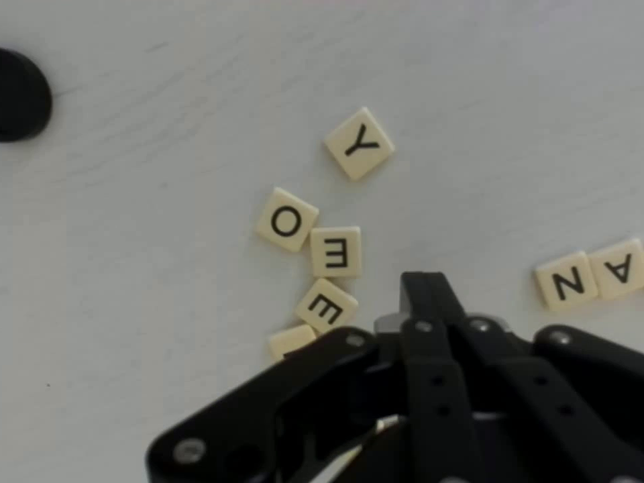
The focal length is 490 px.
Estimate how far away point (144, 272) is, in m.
0.191
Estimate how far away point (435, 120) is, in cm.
17.1
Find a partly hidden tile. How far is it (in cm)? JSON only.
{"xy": [565, 279], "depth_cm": 18.4}
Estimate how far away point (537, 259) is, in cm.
18.5
